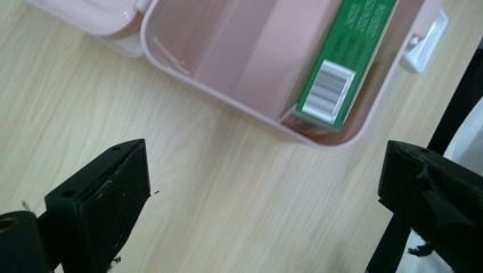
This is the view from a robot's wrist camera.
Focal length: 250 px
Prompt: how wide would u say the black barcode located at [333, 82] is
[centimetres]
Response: 1.9 centimetres, roughly.

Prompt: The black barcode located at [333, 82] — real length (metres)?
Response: 0.032 metres.

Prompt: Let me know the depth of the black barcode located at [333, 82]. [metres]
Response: Close to 0.138 metres.

